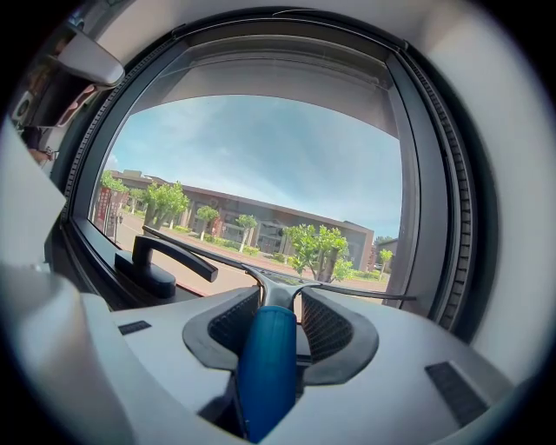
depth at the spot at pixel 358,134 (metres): 1.03
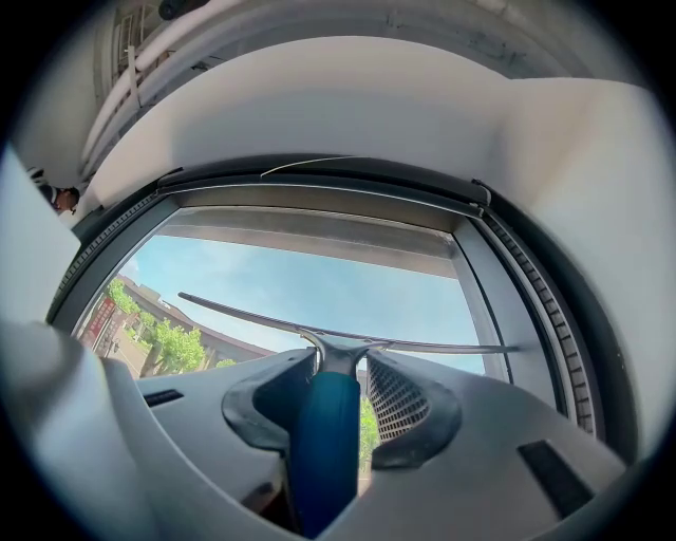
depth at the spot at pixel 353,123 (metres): 0.26
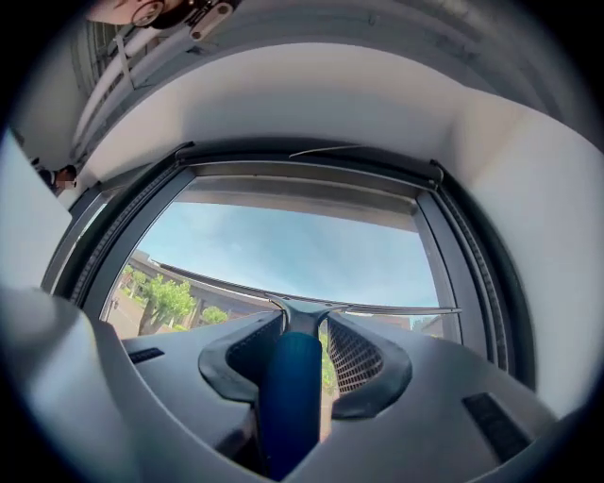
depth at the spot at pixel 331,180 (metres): 0.39
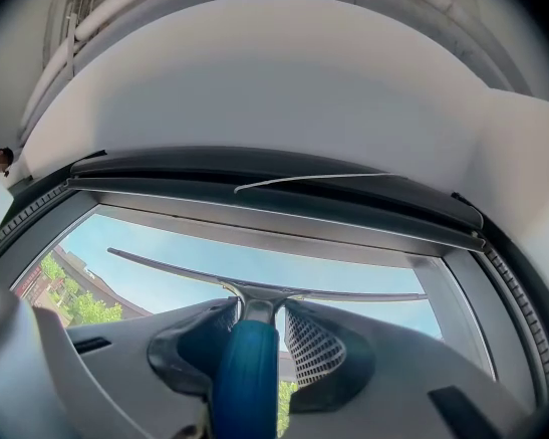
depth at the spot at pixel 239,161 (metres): 0.16
